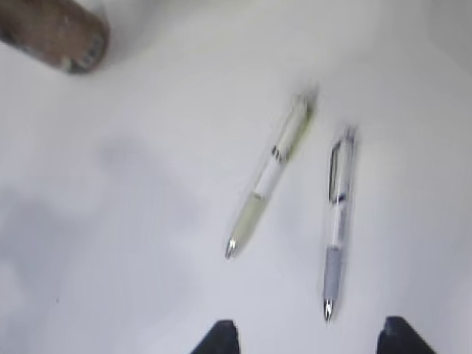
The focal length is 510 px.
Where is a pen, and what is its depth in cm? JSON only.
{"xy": [282, 150], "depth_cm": 38.5}
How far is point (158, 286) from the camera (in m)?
0.410
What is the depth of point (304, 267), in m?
0.381
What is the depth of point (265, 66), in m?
0.405
